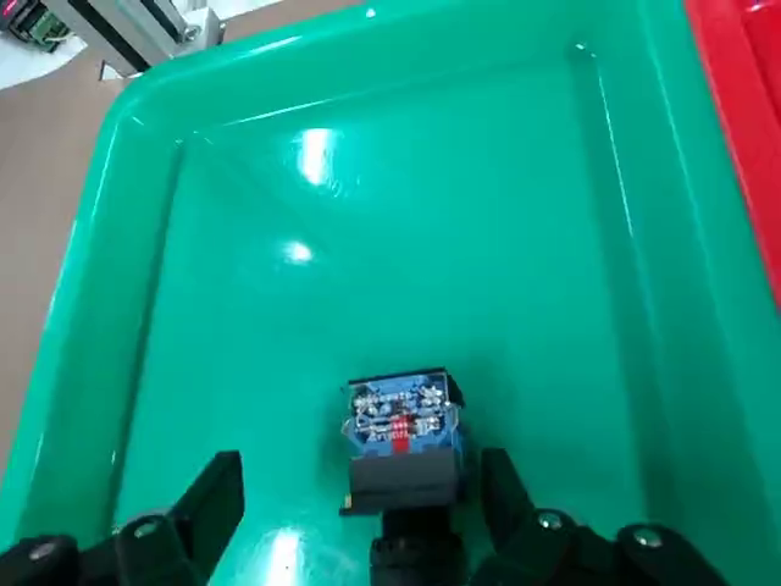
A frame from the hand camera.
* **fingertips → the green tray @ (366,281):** 7.3 cm
